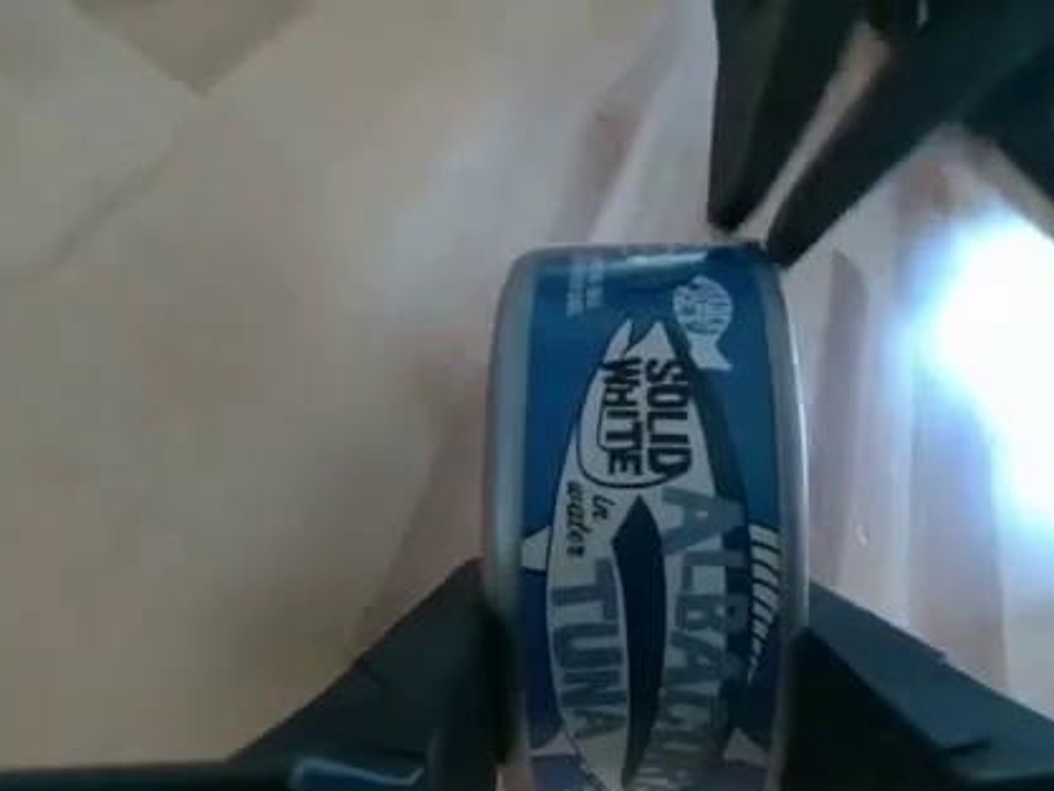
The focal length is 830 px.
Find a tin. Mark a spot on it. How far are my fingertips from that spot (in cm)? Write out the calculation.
Where the fingertips would meet: pixel (644, 600), depth ≈ 10.9 cm
Tin: pixel (643, 458), depth ≈ 8.7 cm
Ahead = object depth − fingertip depth = 8.7 − 10.9 = -2.2 cm
Right of the fingertips ≈ -0.2 cm
Down from the fingertips ≈ -1.9 cm
Total distance = √(ahead² + right² + down²) = √((-2.2)² + (-0.2)² + (-1.9)²) = 2.9 cm
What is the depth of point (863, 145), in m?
0.107
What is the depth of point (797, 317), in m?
0.275
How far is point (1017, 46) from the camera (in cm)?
11.0
